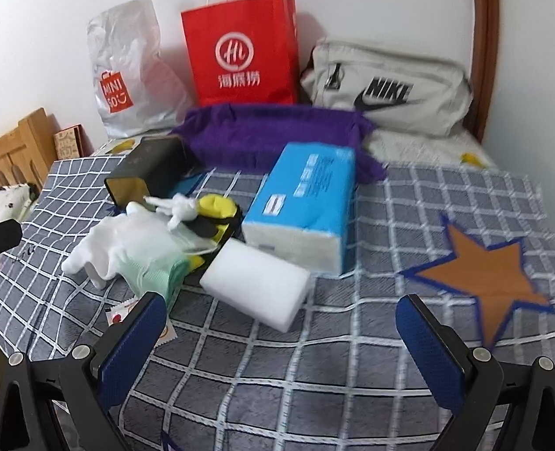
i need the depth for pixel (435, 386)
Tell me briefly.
Roughly 2.5 inches from the viewpoint.
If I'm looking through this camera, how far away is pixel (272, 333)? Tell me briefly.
Roughly 8.5 inches from the viewpoint.
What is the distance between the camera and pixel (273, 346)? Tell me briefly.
About 8.0 inches.
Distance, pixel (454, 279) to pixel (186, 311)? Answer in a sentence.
I'd say 10.2 inches.
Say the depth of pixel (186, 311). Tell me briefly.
Roughly 9.2 inches from the viewpoint.
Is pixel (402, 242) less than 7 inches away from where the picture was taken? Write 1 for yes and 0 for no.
0
